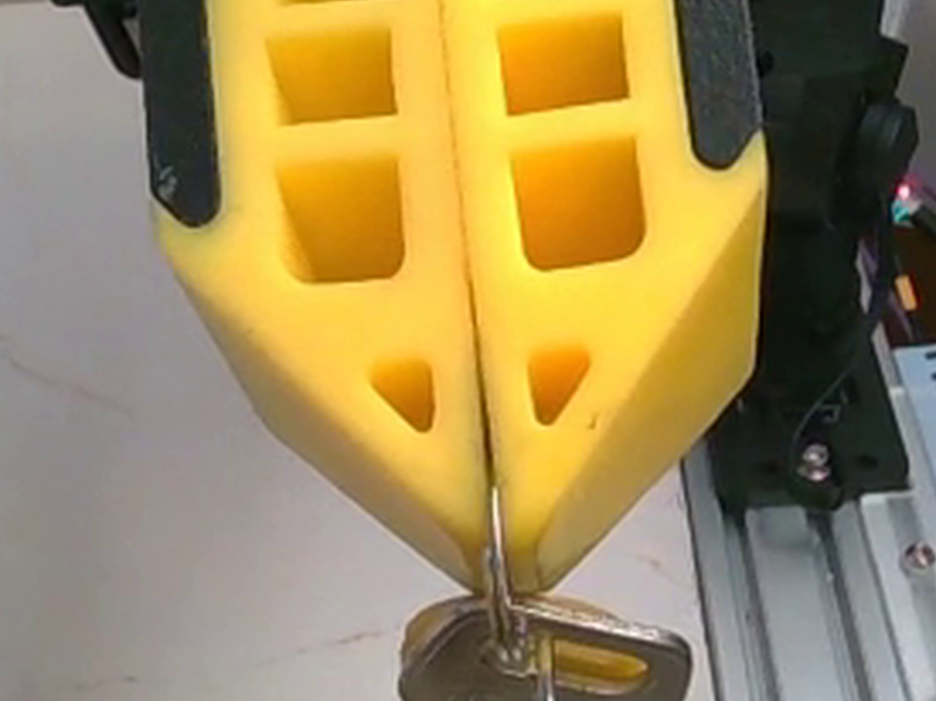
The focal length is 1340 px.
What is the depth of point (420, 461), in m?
0.104
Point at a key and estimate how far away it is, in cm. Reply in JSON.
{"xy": [621, 672], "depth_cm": 11.2}
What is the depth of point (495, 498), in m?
0.104
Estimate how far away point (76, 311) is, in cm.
57.7
